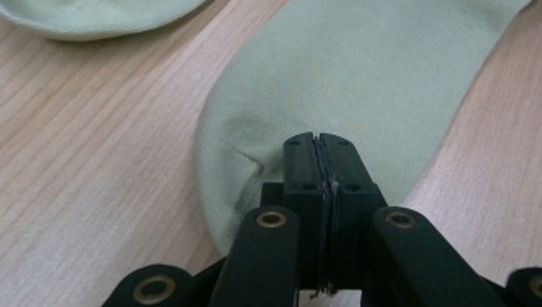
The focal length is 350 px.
Q: How far is the surface at (411, 224) from me, looking through this camera, in inches? Digits only.
A: 2.7
Q: Give me the depth of the surface at (106, 268). (Unit: inches) Digits only.
A: 3.9
Q: If I'm looking through this camera, how far away is the surface at (227, 171), in inches? Digits only.
A: 3.8
Q: distance from camera to the surface at (489, 216), in inches? Digits only.
A: 4.4
Q: Along the viewing direction, how far away is the surface at (72, 239), in inches? Digits only.
A: 4.0
Q: How far is the surface at (59, 285) away from the surface at (317, 85), in inches? Digits only.
A: 3.7
Q: What's the camera depth reading for the surface at (317, 85), in inches? Digits only.
A: 4.4
